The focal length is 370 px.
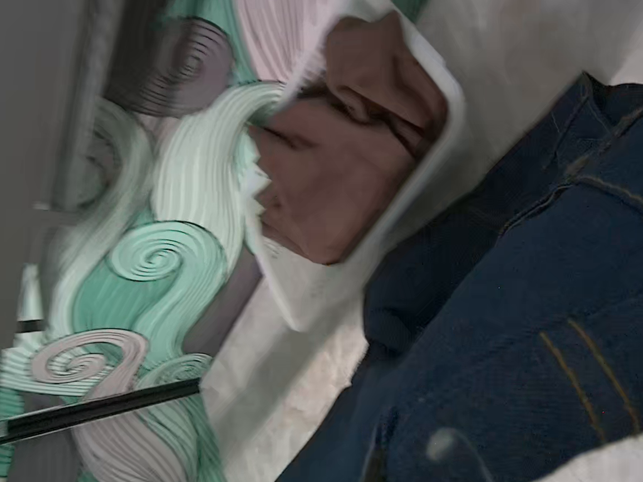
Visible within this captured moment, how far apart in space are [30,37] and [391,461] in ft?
1.07

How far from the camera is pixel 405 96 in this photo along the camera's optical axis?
1.211 ft

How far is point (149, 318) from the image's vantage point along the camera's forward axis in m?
0.79

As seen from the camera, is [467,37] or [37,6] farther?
[467,37]

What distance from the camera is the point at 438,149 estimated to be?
0.34 m

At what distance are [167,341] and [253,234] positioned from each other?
0.42 meters

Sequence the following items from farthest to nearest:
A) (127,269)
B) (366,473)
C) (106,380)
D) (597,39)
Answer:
1. (106,380)
2. (127,269)
3. (597,39)
4. (366,473)

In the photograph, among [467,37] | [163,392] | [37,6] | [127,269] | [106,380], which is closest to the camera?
[37,6]

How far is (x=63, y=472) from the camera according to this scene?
0.84m

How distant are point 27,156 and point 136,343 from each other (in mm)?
583

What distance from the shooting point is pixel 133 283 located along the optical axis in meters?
0.70

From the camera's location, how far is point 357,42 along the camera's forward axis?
371 mm

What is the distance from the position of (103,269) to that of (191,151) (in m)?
0.25

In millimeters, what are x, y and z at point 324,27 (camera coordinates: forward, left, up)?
(475, -8, 243)

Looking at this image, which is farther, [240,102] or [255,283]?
[255,283]

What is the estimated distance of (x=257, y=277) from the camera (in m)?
0.78

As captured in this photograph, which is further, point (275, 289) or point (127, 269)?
point (127, 269)

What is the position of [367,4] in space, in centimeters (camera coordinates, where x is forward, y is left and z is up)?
(42.0, -5.5, 24.3)

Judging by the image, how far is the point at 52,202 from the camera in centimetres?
35.8

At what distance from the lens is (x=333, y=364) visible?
1.888 feet

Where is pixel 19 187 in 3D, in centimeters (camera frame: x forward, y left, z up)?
(33.7, 22.9, 3.8)

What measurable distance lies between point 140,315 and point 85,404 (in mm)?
297

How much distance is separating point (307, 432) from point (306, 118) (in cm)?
45.4
